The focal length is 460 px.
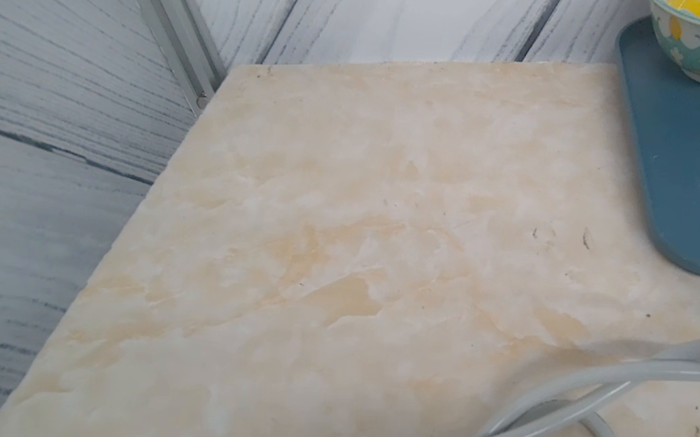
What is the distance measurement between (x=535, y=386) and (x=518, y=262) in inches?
2.61

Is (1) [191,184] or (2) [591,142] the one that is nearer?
(2) [591,142]

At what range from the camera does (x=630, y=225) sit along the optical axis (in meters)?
0.222

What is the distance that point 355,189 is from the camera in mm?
286

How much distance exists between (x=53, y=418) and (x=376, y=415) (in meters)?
0.147

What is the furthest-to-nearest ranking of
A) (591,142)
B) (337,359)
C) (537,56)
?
1. (537,56)
2. (591,142)
3. (337,359)

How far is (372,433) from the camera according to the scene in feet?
0.593

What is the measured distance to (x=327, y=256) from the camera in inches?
9.99

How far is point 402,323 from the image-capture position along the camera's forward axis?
0.214m

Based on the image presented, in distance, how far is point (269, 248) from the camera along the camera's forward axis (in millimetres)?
268

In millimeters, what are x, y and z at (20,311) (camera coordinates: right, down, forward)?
(-188, 55, 303)

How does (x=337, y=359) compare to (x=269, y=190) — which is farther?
(x=269, y=190)

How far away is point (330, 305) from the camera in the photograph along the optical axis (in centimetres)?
23.1

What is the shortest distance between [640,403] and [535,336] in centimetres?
5.0

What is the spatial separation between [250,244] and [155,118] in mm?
200

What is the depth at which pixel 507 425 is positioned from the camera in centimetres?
16.7

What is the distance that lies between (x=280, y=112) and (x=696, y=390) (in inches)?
12.05

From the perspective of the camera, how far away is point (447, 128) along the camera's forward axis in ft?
1.016

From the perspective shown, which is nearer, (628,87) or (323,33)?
(628,87)

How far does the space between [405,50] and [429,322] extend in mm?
240

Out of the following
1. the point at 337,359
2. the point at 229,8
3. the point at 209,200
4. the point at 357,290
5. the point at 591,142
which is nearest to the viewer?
the point at 337,359

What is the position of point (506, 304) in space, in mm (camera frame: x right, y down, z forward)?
(76, 39, 207)

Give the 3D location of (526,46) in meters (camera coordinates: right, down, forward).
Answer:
(0.138, -0.122, 0.355)
